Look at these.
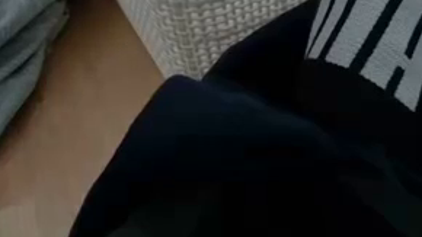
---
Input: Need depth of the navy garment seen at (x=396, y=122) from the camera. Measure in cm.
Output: 10.9
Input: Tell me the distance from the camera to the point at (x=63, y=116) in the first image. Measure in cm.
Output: 25.0
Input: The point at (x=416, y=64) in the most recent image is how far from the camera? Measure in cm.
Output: 11.7
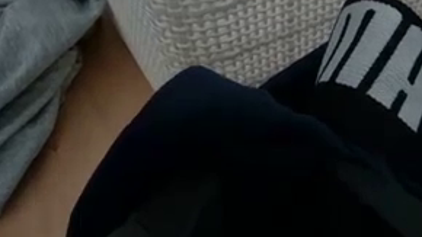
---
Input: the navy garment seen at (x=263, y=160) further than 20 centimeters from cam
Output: nope
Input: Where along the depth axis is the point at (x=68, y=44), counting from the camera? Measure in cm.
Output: 28.9
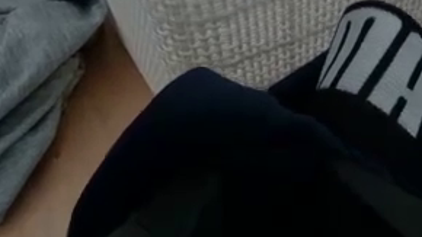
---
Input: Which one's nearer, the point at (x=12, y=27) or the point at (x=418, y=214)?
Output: point at (x=418, y=214)
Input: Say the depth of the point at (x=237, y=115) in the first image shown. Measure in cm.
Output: 9.1
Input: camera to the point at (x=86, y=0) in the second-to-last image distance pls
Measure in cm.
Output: 31.6
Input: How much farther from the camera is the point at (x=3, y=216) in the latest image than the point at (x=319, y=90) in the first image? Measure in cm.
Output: 12.5
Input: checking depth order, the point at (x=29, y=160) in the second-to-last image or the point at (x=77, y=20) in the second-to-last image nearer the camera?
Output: point at (x=29, y=160) in the second-to-last image
